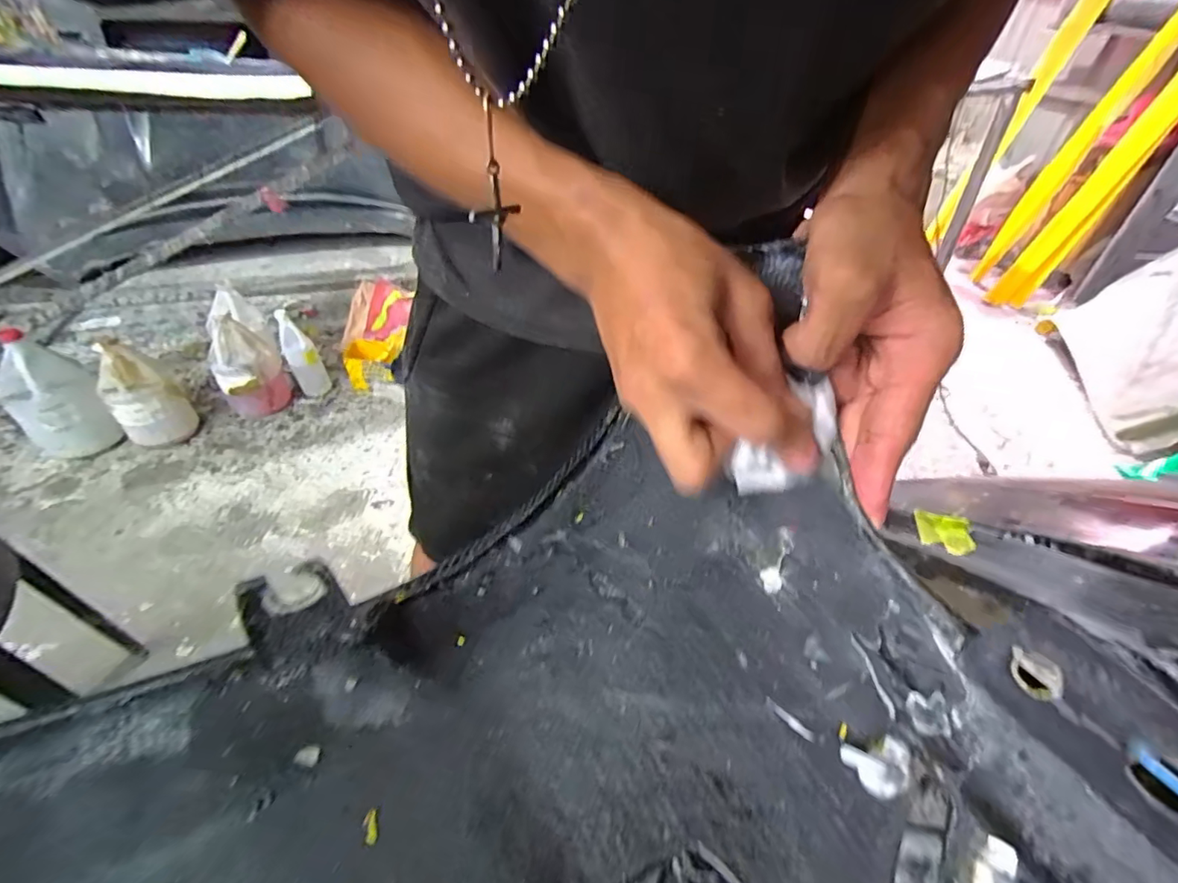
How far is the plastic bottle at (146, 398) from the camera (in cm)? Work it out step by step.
Edges: (103, 336), (177, 444)
True size ~ 32.6 cm
Size in the image = sqrt((177 - 103)**2 + (444 - 336)**2) = 131 px
Focal length ~ 510 px
Depth = focal length * true size / size in the image = 510 * 32.6 / 131 = 126.9 cm
